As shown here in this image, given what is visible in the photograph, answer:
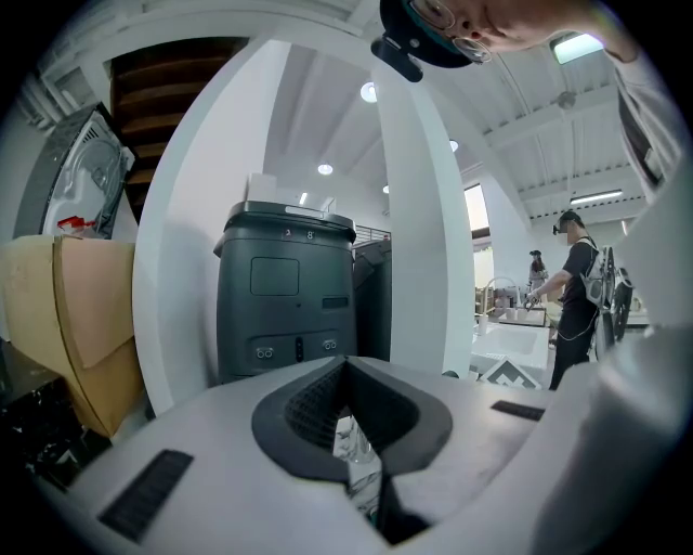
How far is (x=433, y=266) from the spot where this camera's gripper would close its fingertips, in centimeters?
44.3

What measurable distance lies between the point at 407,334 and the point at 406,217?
427 mm

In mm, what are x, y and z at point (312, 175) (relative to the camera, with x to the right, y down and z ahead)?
(-1150, -3573, 5126)

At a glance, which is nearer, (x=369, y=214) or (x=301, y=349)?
(x=301, y=349)

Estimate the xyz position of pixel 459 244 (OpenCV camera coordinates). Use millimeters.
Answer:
(365, -104, 454)

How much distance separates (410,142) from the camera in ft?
1.681

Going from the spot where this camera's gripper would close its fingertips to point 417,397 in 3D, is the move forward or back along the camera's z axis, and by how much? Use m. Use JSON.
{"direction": "back", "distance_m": 0.057}

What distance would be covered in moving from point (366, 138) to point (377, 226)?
129.51 inches

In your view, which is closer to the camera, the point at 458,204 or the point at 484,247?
the point at 458,204

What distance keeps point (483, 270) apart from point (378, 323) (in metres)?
5.586

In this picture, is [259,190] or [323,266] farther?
[259,190]

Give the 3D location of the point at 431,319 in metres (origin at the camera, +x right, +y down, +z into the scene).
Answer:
(0.263, 0.130, 0.456)

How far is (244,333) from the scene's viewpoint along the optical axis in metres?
0.453

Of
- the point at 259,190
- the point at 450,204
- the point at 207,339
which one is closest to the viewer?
the point at 450,204

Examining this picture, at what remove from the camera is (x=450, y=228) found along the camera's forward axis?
43.8 cm

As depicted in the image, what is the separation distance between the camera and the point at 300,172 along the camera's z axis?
4950mm

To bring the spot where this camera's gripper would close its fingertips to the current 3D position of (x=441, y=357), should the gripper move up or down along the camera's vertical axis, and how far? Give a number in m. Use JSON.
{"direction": "down", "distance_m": 0.181}

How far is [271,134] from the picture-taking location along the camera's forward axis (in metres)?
3.648

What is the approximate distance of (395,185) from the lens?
61.6 centimetres

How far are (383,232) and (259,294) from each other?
6812mm

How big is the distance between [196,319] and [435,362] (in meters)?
0.887

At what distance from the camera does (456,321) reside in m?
0.427

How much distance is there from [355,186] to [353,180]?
27.3 cm

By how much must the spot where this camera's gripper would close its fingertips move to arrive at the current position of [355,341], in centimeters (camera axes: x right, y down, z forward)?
(3.8, 23.1, 57.1)

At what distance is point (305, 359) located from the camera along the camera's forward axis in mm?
528

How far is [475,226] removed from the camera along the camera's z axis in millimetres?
4669

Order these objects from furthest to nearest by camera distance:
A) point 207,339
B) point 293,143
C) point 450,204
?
point 293,143, point 207,339, point 450,204
